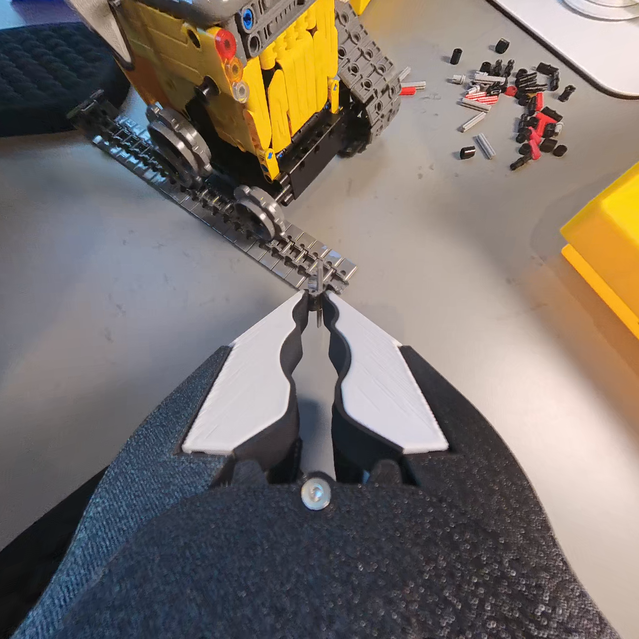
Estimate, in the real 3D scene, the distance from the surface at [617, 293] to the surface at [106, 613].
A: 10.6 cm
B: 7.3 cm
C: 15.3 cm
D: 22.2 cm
D: 22.2 cm
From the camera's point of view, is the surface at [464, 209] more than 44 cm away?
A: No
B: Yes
A: No
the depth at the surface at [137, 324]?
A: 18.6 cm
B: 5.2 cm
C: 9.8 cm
A: 18.6 cm
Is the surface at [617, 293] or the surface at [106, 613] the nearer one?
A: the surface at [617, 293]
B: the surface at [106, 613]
B: the surface at [106, 613]
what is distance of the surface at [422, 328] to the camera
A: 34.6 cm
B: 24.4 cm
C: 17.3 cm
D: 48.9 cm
C: 17.3 cm
